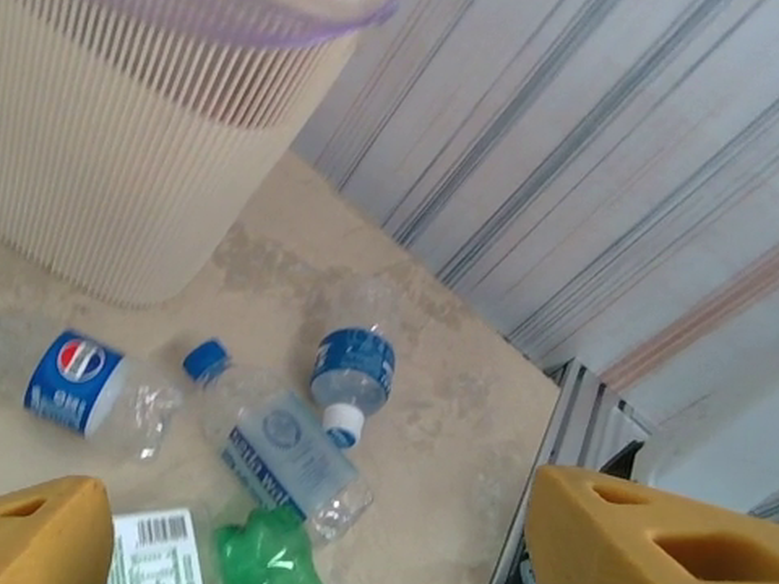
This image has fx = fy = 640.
<question>If the gripper moved sideways into the blue-capped bottle at pixel x=78, y=383, which side of the gripper, right or left, would lead into the contact, as the camera sees it?</question>
<answer>Left</answer>
<question>Of the two ends of the x-interval covering the white-capped bottle at pixel x=352, y=377 and the blue-capped bottle at pixel x=78, y=383, which, right or left, is set by the white-capped bottle at pixel x=352, y=377?</question>
<answer>Right</answer>
<question>If I poke the ribbed bin at pixel x=143, y=80 on its left side, will it slide toward the centre of the photo?</question>
<answer>Yes</answer>
